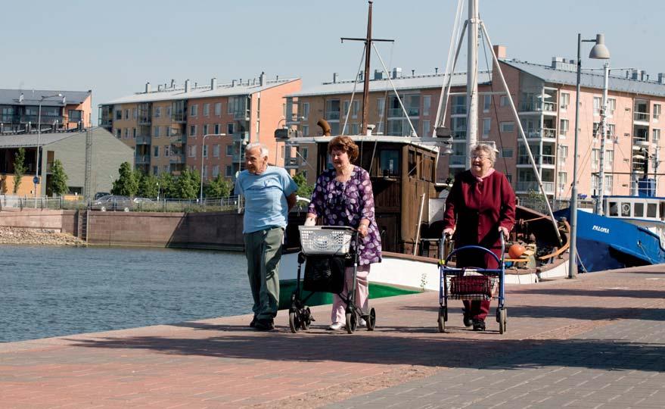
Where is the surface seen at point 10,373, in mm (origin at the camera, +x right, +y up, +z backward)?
(-2193, -1145, -7559)

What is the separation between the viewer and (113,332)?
10.6 meters

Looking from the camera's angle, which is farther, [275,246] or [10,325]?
[10,325]

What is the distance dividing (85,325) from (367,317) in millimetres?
14050

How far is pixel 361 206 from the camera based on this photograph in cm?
1084

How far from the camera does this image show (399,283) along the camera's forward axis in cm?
2039

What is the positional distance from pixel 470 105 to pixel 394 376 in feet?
67.7

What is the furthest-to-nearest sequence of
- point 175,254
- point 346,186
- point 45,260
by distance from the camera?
point 175,254 → point 45,260 → point 346,186

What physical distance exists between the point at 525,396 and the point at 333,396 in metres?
1.17

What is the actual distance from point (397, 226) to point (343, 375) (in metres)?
16.6

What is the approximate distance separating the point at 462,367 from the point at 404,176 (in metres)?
16.3

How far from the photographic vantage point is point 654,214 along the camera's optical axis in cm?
4762

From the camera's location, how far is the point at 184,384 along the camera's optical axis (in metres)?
7.18

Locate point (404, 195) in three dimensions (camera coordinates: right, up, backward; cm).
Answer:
(157, 19, -2430)

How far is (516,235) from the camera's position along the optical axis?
30.2m

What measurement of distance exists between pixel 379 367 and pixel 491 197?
3386 millimetres

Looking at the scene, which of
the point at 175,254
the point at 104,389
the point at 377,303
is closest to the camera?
the point at 104,389

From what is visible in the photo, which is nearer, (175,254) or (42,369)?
(42,369)

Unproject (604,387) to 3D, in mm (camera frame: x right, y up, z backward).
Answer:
(1761, -1185, -7203)

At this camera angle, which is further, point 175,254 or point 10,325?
point 175,254

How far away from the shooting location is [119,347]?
30.8 feet

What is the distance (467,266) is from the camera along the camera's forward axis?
36.5ft

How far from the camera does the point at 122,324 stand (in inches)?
939
